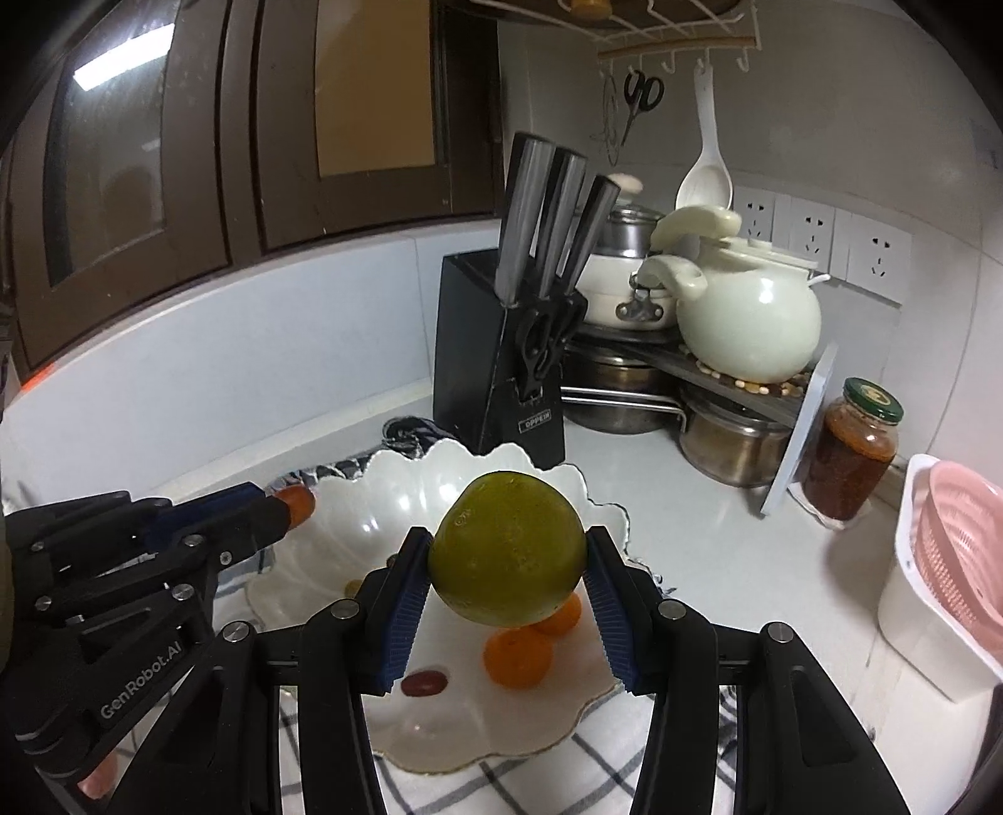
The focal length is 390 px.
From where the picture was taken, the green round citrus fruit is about 0.096 m away.
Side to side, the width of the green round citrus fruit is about 0.041 m.
